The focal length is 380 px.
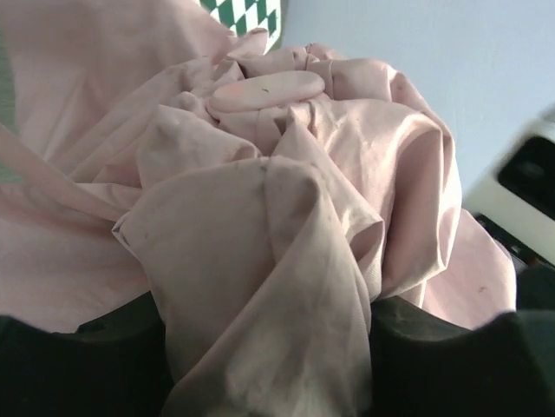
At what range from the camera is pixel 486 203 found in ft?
0.643

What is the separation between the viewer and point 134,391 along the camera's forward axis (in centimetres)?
6.1

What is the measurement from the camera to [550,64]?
1.964 ft

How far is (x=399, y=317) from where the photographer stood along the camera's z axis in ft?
0.260

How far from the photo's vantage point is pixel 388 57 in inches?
26.62

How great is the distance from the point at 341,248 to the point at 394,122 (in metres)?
0.046

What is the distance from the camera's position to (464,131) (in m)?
0.663

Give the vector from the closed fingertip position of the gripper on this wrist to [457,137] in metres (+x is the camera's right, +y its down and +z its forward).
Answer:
(0.326, -0.146, 0.520)

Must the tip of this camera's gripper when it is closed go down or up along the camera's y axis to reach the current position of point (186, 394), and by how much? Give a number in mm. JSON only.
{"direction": "down", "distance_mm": 17}

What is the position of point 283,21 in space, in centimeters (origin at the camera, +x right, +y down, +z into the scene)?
(1.0, -33.9, 67.7)

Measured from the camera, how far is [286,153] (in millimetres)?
89

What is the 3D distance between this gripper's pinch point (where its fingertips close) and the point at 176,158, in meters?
0.066

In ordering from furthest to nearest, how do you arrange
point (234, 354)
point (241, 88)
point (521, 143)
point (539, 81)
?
point (539, 81) → point (521, 143) → point (241, 88) → point (234, 354)

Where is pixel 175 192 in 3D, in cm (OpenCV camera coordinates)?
(-2.4, -0.4, 8.7)

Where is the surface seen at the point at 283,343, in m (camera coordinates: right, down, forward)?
(0.001, 0.026, 0.071)

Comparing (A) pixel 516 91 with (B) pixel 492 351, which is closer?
(B) pixel 492 351

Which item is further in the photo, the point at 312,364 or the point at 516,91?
the point at 516,91

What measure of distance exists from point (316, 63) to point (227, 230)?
6.7 cm

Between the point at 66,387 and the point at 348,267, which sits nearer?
the point at 66,387

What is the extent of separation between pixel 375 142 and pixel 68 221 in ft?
0.431

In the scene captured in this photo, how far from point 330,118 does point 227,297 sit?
5.3cm

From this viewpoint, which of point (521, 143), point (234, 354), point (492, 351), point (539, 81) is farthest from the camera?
point (539, 81)

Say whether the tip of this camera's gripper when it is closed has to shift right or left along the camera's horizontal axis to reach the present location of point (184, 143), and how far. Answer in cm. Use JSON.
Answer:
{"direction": "left", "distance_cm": 2.1}

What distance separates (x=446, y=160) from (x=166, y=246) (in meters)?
0.080

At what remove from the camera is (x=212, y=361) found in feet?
0.229

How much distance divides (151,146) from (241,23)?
1.633 feet

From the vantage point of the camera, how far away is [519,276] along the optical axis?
0.176 meters
